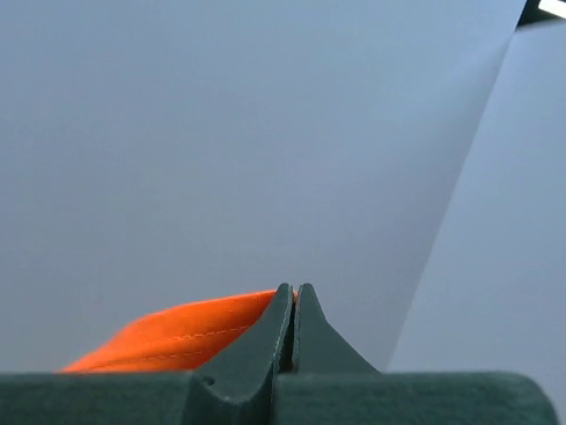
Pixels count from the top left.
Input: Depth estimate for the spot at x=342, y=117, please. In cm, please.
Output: approximately 69.0 cm
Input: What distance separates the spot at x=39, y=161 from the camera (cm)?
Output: approximately 71.2 cm
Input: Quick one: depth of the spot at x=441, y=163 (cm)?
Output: approximately 71.4 cm
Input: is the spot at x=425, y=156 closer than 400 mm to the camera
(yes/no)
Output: no
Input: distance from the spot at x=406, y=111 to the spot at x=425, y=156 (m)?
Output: approximately 0.078 m
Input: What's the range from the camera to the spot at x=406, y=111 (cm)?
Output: approximately 68.8 cm
